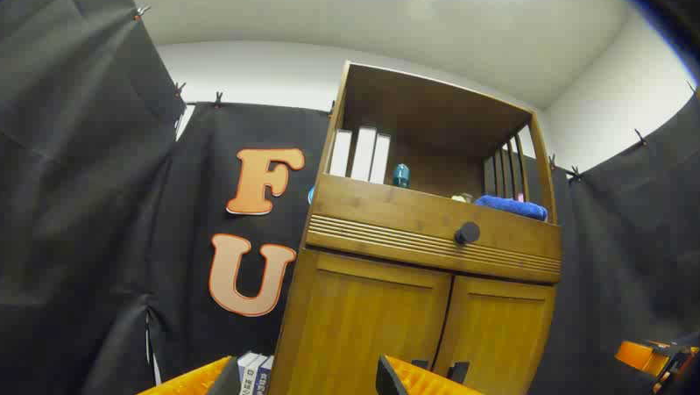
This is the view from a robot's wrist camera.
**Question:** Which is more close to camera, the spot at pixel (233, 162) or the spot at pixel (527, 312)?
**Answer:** The spot at pixel (527, 312)

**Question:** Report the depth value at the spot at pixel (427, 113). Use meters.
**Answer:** About 0.881 m

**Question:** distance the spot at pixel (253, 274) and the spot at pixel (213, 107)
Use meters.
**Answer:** About 0.921 m

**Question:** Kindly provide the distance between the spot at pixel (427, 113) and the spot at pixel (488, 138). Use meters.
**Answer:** About 0.250 m

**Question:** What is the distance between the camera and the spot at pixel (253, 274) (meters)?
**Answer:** About 0.902 m

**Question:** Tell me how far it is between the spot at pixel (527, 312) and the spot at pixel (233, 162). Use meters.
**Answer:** About 1.131 m

